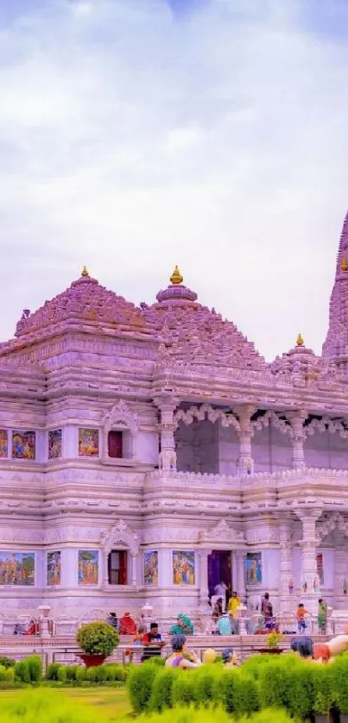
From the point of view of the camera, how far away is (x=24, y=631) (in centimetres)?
4400

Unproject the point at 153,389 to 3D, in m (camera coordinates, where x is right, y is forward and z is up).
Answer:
(-0.80, 50.75, -1.08)

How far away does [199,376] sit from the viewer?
5125 cm

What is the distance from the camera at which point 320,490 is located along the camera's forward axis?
48.3 meters

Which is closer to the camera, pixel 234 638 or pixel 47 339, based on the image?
pixel 234 638

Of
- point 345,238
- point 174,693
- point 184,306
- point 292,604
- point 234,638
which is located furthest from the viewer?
point 345,238

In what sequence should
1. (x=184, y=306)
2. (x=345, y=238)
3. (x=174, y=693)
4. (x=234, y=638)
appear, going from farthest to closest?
(x=345, y=238) > (x=184, y=306) > (x=234, y=638) > (x=174, y=693)

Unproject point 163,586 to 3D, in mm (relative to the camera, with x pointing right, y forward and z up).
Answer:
(-377, 48156, -8193)

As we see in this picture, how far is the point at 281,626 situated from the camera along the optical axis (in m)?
45.9

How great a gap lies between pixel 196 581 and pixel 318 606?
4873 mm

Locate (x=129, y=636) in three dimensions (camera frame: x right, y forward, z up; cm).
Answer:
(-139, 4172, -868)

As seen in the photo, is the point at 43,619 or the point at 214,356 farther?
the point at 214,356

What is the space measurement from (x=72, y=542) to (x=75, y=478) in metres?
2.32

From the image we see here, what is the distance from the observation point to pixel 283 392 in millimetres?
53531

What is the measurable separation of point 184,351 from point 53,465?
742cm

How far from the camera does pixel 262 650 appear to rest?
36.0 meters

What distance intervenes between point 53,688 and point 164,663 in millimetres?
4110

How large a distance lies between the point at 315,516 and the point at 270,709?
30.4m

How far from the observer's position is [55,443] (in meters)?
49.4

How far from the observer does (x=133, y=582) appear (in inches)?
1939

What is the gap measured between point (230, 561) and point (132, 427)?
20.9ft

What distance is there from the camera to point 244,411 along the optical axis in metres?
52.7

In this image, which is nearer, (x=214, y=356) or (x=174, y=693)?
(x=174, y=693)
